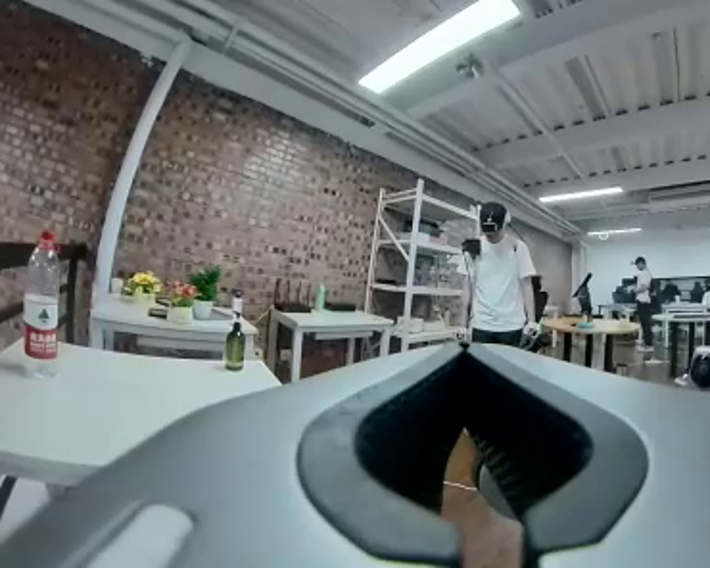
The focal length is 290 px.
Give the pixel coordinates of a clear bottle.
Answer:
(43, 298)

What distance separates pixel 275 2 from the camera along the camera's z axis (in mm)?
1476

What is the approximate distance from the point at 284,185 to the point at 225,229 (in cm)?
44.8

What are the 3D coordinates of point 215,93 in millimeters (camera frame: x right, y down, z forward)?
(-915, -1058, 1533)

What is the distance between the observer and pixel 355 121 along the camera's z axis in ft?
6.387

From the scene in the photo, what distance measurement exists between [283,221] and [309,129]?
2.108 ft

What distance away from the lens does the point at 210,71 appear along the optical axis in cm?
147.2

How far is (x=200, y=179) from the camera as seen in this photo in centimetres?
161.2

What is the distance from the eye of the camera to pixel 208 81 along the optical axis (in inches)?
58.53

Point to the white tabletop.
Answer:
(93, 421)

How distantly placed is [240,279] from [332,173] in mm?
903

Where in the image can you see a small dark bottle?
(235, 344)

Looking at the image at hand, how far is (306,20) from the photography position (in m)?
1.595

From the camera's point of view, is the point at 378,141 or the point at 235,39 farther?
the point at 378,141

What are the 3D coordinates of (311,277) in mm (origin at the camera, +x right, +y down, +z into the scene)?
(-285, -41, 2017)

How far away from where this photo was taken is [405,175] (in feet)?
7.367

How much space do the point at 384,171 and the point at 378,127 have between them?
35.2 centimetres

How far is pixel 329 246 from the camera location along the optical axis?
2.039 m
